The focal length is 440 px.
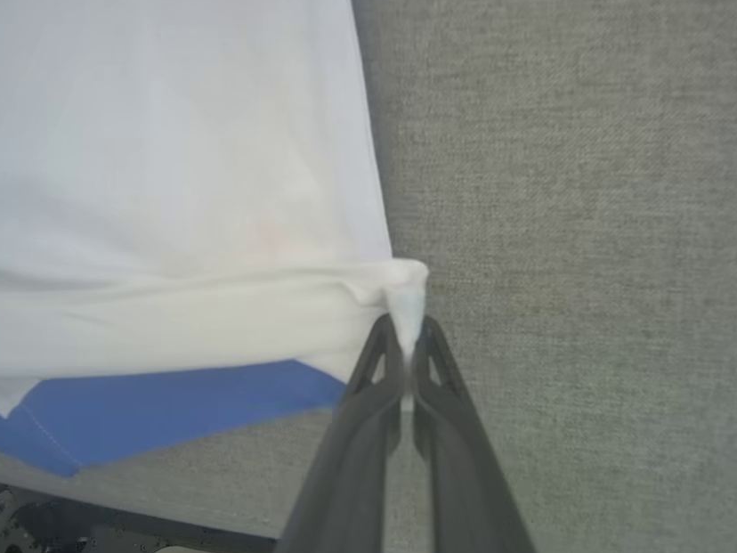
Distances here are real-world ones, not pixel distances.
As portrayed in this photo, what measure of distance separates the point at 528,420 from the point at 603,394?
0.02 meters

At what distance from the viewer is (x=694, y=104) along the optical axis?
0.325 feet

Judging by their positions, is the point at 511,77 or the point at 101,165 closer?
the point at 511,77

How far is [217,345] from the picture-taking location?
0.13 m

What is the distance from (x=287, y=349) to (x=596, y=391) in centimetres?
8.4

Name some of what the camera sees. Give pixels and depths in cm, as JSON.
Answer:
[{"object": "garment", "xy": [85, 162], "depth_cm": 13.5}]

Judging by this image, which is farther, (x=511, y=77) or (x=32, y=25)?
(x=32, y=25)

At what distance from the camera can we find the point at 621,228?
107mm

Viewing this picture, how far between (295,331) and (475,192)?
0.203ft

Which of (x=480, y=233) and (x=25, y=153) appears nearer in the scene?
(x=480, y=233)

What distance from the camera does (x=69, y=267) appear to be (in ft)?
0.46

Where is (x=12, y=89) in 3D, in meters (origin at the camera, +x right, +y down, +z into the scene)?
(-0.114, -0.060, 0.142)

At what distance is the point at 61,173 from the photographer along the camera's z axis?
13.7 centimetres

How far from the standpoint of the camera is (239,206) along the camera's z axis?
0.13 metres

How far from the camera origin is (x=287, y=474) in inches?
5.79

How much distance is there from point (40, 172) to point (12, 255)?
3.0 cm

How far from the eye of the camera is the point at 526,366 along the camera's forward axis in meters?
0.12

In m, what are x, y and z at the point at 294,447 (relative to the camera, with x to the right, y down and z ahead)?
(-0.024, 0.057, 0.145)
